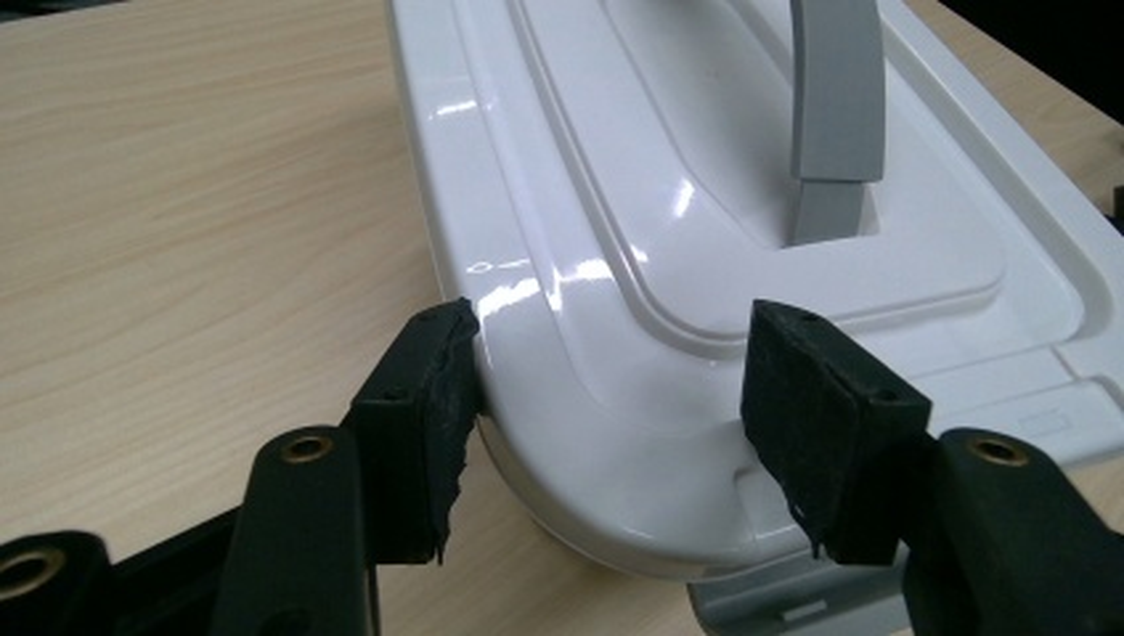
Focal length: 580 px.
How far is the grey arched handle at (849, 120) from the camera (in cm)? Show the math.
True size ≈ 2.7 cm
Opposite edges: (795, 121), (885, 120)
Size in the image = √((885 - 795)² + (121 - 120)²) = 90 px
Distance = focal length × true size / size in the image = 580 × 2.7 / 90 = 17.4 cm
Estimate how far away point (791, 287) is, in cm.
15.4
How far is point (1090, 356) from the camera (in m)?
0.145
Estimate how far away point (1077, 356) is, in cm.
14.5
